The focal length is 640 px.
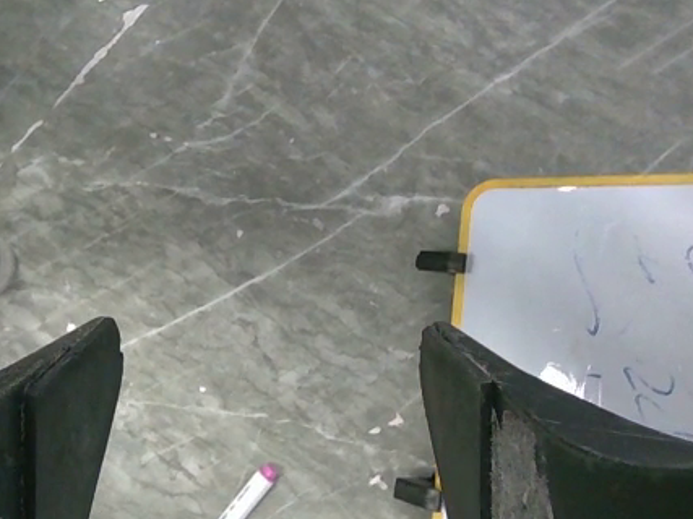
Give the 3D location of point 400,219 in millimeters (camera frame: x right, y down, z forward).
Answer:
(36, -28, 447)

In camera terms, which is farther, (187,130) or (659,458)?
(187,130)

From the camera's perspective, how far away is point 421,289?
44.3 centimetres

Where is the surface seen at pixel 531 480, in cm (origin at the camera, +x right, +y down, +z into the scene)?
(2.5, 3.0, 8.8)

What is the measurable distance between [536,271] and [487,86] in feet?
0.488

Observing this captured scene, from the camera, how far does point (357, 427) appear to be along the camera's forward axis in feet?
1.403

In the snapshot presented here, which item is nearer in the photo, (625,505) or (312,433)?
(625,505)

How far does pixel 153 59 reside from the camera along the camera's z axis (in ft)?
1.466

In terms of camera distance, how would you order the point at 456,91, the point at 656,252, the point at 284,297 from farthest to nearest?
the point at 456,91 → the point at 284,297 → the point at 656,252

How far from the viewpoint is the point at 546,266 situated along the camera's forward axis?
393mm

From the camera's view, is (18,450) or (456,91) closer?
(18,450)

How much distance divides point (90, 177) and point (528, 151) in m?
0.309

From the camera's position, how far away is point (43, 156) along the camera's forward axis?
1.416 ft

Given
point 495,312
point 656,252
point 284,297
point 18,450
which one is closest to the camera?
point 18,450

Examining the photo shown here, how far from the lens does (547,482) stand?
83mm

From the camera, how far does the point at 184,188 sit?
1.434ft

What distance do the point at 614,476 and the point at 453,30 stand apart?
44.5 centimetres

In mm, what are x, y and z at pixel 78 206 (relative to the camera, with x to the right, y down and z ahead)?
(-186, -37, 429)

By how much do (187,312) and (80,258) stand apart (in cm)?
8.3

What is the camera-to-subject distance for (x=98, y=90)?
44.1 centimetres

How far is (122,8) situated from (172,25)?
0.039m

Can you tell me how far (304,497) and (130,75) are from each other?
0.316 m

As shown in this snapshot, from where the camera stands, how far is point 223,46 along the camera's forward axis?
1.483 feet
